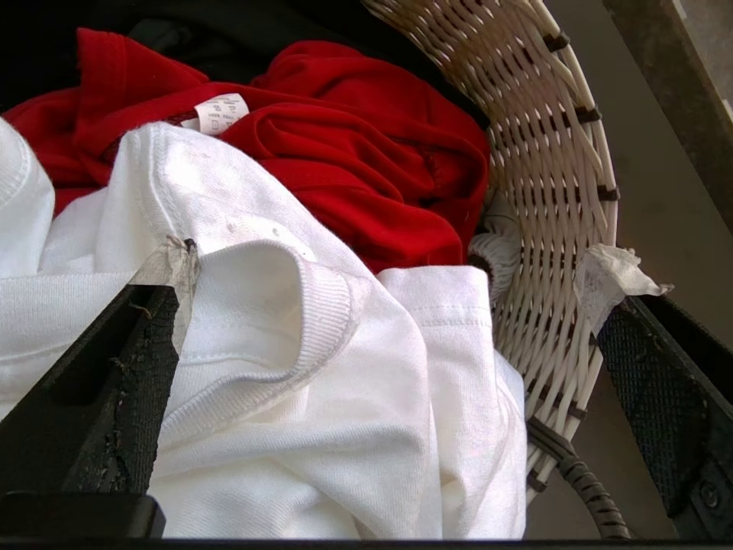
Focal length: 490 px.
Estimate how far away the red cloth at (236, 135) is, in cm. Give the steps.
Actual size ~ 19.8 cm
Edges: (36, 97), (486, 183)
Size in pixels = sqrt((486 - 36)**2 + (183 - 97)**2) = 458 px
Distance from the camera = focal length * actual size / size in pixels = 490 * 19.8 / 458 = 21.2 cm
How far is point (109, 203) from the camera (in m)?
0.142
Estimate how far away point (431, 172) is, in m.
0.243
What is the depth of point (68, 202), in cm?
16.6
